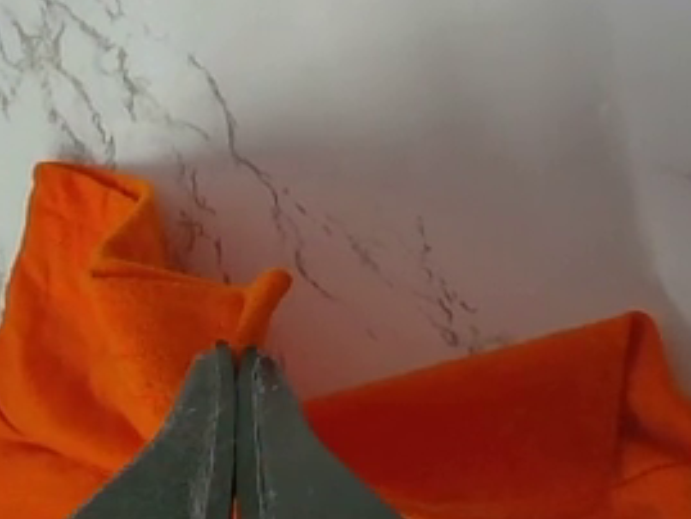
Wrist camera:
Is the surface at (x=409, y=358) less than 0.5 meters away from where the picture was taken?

yes

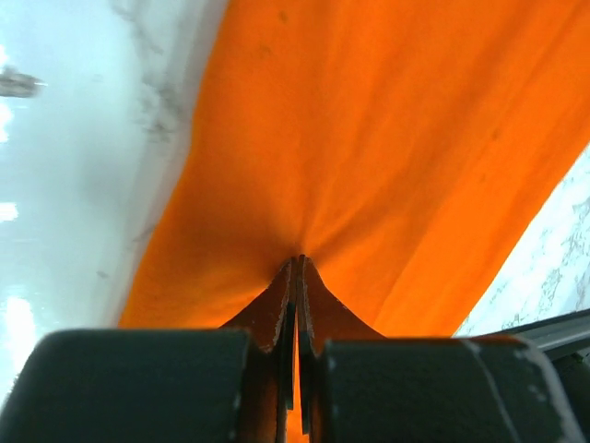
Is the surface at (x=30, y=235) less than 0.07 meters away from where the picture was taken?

no

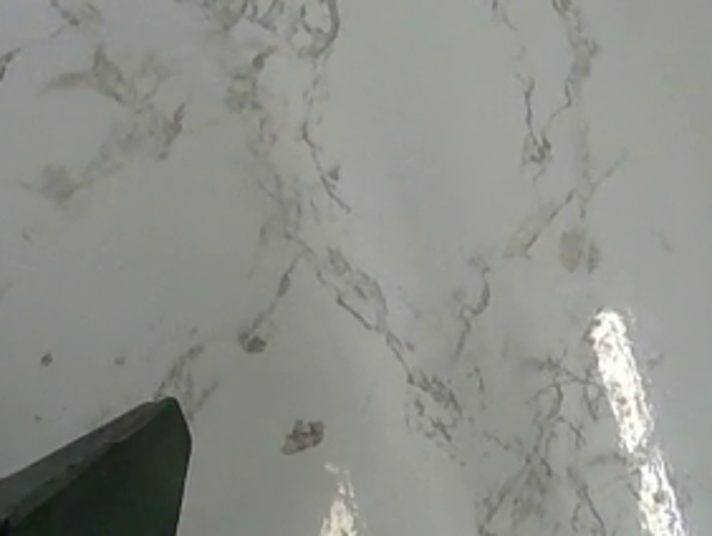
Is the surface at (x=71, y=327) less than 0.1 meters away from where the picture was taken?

no

